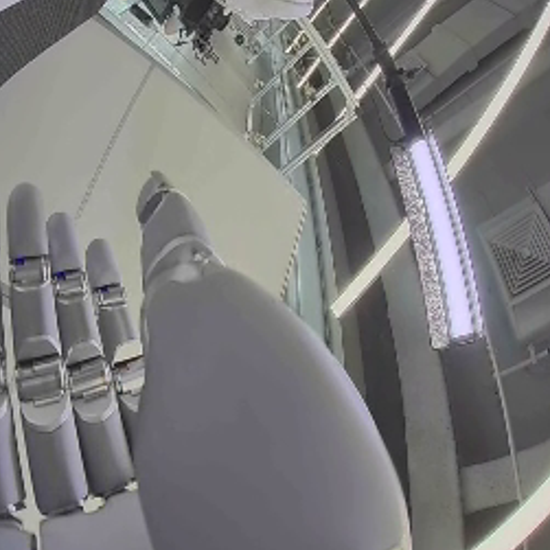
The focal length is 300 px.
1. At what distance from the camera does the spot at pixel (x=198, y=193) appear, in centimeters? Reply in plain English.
Along the camera's viewing axis, the spot at pixel (x=198, y=193) is 122.3 cm out.
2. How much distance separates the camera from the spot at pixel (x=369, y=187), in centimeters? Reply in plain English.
In camera coordinates, the spot at pixel (x=369, y=187) has a depth of 278.1 cm.
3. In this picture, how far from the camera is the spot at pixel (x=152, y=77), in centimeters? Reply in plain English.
Relative to the camera, the spot at pixel (x=152, y=77) sits at a depth of 108.5 cm.
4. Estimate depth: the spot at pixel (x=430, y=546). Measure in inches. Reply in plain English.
Seen from the camera, the spot at pixel (x=430, y=546) lies at a depth of 58.4 in.
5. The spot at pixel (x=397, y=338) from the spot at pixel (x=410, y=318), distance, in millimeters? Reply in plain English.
The Euclidean distance from the spot at pixel (x=397, y=338) to the spot at pixel (x=410, y=318) measures 154 mm.
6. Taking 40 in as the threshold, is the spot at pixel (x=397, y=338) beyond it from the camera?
Yes
